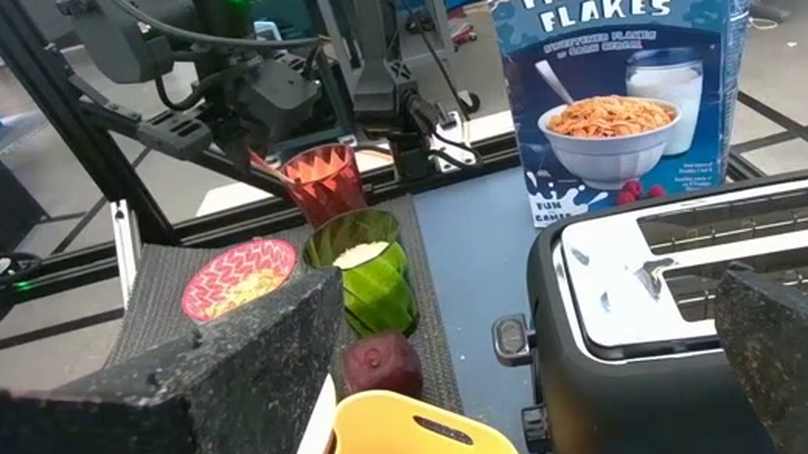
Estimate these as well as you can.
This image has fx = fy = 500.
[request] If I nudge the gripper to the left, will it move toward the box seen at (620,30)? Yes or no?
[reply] no
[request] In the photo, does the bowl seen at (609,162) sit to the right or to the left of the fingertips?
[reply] right
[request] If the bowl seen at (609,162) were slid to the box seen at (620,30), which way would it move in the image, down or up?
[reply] up
